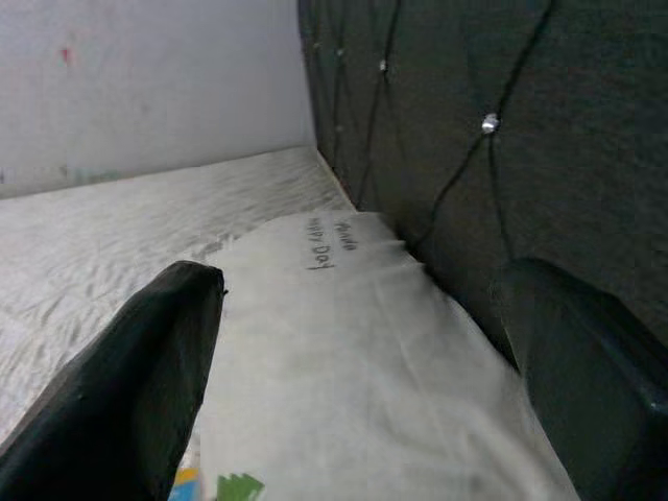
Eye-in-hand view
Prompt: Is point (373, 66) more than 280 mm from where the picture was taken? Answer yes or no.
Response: Yes.

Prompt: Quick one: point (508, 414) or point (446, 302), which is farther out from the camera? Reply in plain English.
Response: Point (446, 302) sits farther back.

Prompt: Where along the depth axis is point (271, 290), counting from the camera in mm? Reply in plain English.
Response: Depth: 492 mm.

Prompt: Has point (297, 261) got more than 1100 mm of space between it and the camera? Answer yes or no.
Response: No.

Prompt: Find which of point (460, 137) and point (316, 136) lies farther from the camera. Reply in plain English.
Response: Point (316, 136), I'd say.

